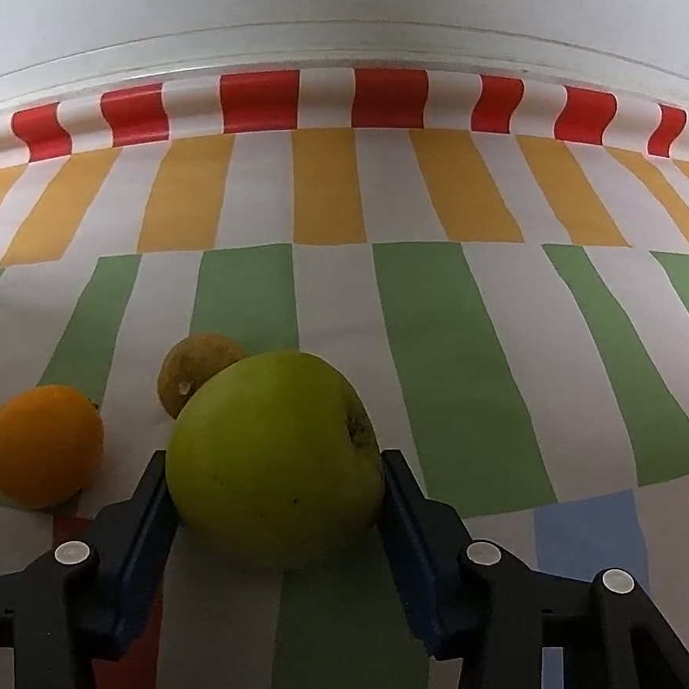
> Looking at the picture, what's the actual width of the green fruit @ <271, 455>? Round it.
~4 cm
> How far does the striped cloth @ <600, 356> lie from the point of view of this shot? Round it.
~15 cm
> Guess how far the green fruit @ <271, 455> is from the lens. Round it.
~9 cm
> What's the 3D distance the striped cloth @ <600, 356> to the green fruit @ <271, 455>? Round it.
~14 cm
